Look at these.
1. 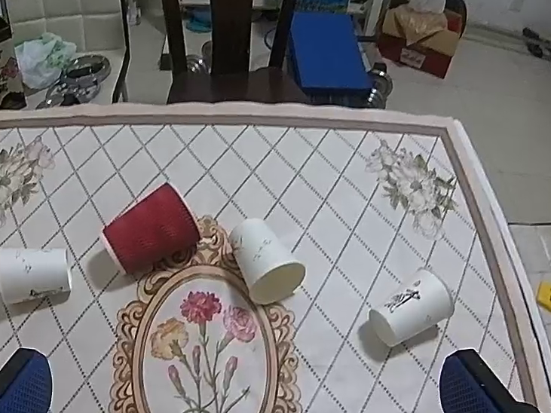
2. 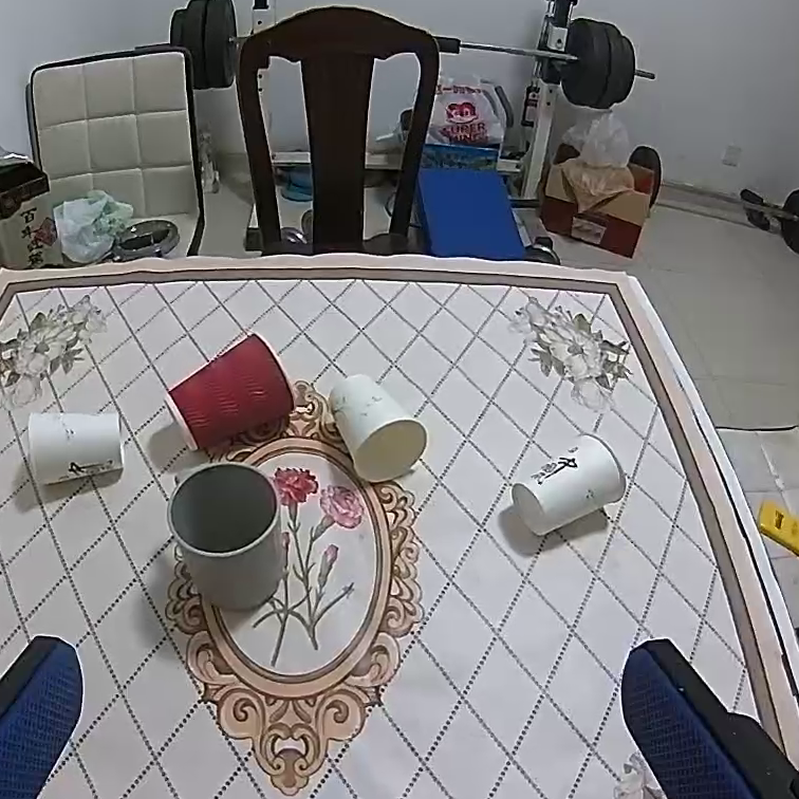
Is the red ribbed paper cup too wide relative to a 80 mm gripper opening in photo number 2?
yep
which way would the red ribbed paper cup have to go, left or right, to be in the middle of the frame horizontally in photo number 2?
right
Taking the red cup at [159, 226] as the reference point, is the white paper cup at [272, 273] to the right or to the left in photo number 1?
right
